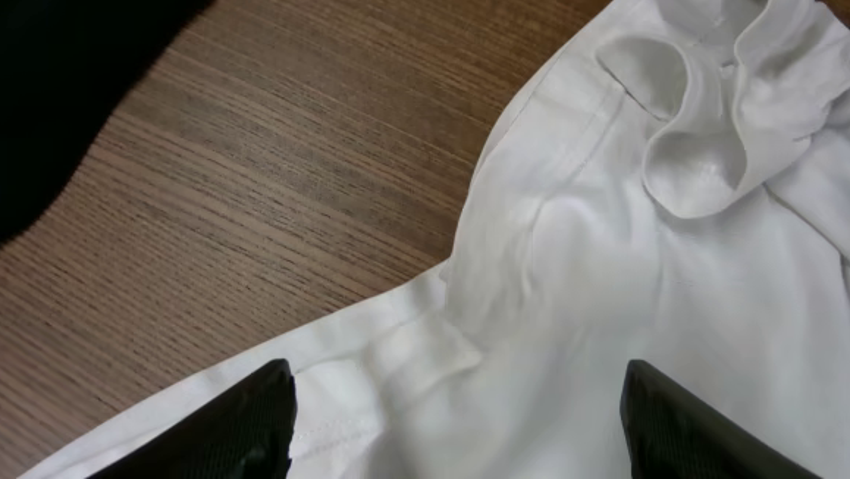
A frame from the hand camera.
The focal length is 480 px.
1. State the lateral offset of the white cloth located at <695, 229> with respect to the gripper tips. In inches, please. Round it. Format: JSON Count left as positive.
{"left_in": -3}
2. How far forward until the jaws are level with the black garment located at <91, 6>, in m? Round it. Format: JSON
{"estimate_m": 0.11}
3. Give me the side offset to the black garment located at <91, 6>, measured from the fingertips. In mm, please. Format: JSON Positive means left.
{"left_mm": 128}
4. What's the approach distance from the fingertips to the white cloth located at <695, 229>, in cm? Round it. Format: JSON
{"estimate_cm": 7}
